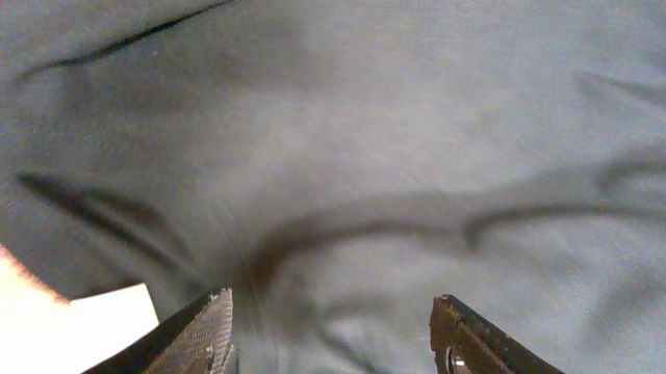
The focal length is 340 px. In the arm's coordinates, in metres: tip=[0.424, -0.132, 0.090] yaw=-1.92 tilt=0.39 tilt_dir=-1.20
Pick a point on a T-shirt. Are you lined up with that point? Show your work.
T-shirt: at (350, 159)
Where the gripper would land: (280, 214)
Error right in the image ≈ 0.039 m
Error up in the image ≈ 0.029 m
Image right, in the arm's axes = (cos(yaw), sin(yaw)) = (cos(-1.92), sin(-1.92)) = (-0.342, -0.940)
Image up, in the arm's axes = (-sin(yaw), cos(yaw)) = (0.940, -0.342)
Move = error right × image right + error up × image up = 0.039 × (-0.342, -0.940) + 0.029 × (0.940, -0.342) = (0.014, -0.047) m
Goal = tip + move = (0.424, -0.132) + (0.014, -0.047) = (0.438, -0.179) m
Length of the move = √(0.014² + (-0.047)²) = 0.049 m
Lined up (within 0.02 m)? 0.049 ≥ 0.02, so no
